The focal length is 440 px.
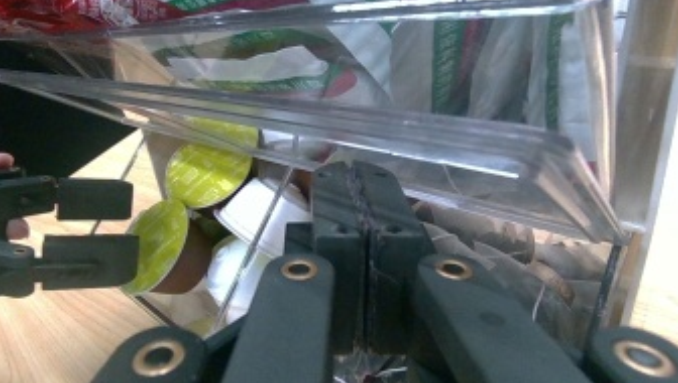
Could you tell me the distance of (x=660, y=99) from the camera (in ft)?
0.338

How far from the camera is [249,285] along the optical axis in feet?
0.693

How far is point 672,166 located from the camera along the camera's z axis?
29.6cm

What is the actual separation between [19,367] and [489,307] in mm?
366

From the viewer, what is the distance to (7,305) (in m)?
0.366

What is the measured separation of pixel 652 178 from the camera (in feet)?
0.366

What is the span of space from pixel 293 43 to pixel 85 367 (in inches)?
11.59

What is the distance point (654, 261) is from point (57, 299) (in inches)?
16.62

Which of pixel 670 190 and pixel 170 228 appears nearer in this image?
pixel 170 228

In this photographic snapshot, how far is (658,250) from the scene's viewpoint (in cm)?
25.3

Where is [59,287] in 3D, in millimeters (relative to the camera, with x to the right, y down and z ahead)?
(-123, 42, 186)

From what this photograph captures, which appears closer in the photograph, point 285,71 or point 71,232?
point 285,71

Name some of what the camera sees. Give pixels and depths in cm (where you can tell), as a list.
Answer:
- clear drawer [309,130]
- capsules [206,174]: 24.0 cm

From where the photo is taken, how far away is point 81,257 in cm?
18.8

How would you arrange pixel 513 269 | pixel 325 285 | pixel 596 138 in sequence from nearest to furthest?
1. pixel 325 285
2. pixel 596 138
3. pixel 513 269

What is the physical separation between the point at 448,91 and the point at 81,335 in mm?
326

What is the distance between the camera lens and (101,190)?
0.819 ft

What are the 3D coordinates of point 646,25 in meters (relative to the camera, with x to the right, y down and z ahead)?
(0.067, -0.036, 0.098)
